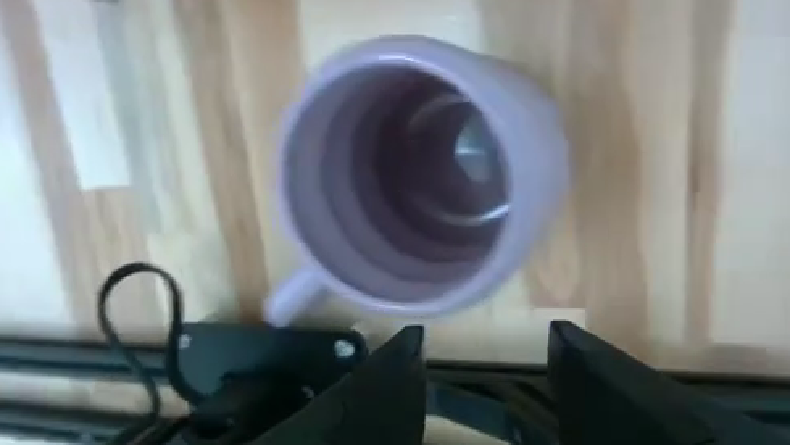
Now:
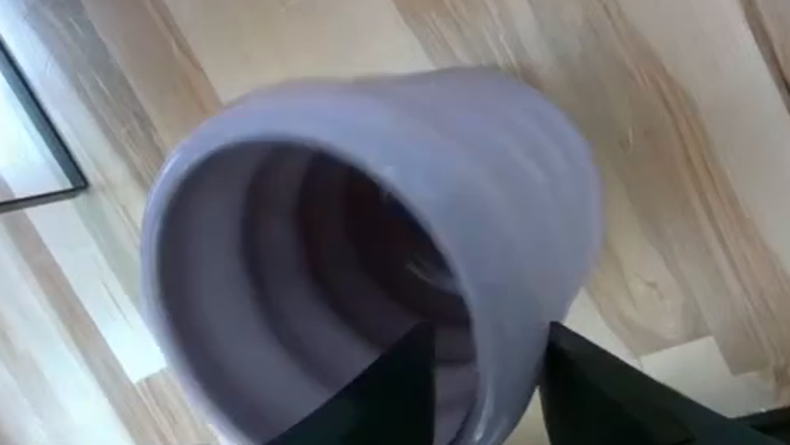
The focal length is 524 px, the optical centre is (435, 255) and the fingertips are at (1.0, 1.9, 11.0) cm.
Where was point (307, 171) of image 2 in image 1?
[388, 101]
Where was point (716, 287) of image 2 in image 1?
[601, 279]
